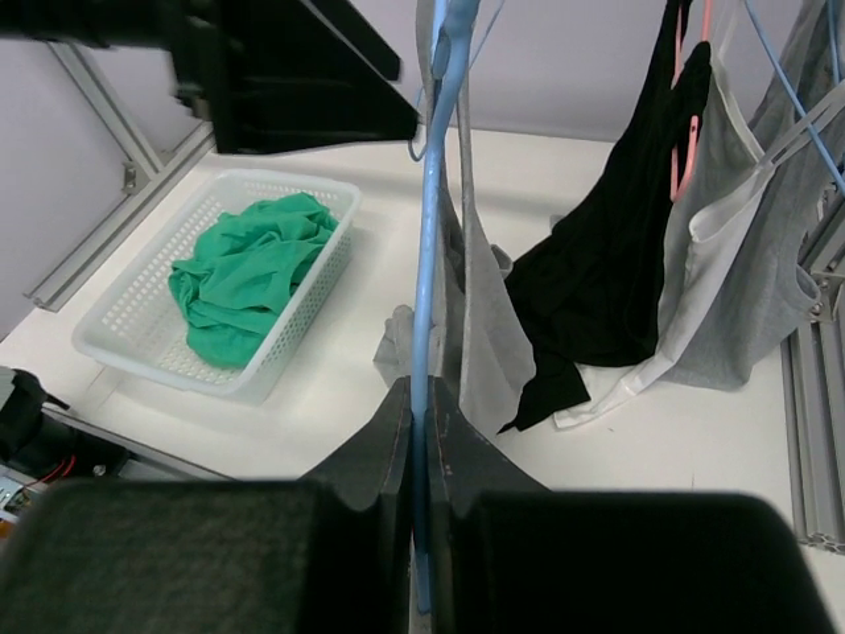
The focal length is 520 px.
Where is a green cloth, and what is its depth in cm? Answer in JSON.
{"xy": [251, 263], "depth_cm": 61.2}
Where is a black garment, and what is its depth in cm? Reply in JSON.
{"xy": [585, 289], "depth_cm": 61.3}
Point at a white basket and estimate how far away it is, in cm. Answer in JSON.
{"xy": [134, 330], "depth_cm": 68.4}
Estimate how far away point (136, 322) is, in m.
0.69
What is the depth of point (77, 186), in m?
0.88
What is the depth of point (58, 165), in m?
0.84
